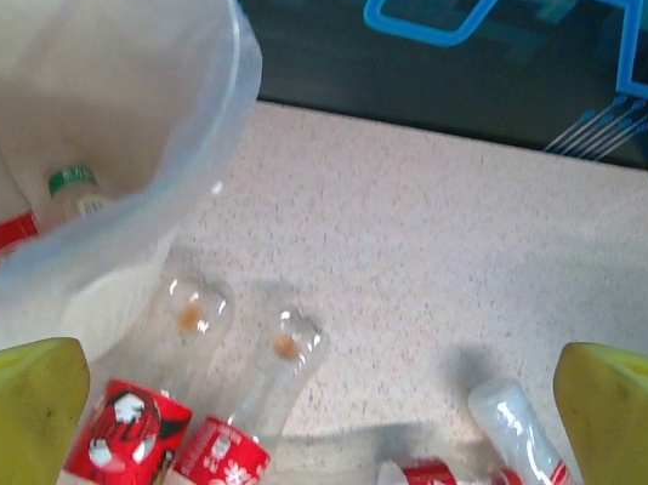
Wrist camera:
If you traced a finger across the picture starting from its right side, would it hit the red-labelled bottle at (x=231, y=448) after the white bottle at (x=500, y=406)?
[1] no
[2] yes
Answer: 2
If the image were wrongly displayed as its mirror image, which way would one look from the white bottle at (x=500, y=406) to find the red-labelled bottle at (x=231, y=448), left or right?
[1] left
[2] right
Answer: 2
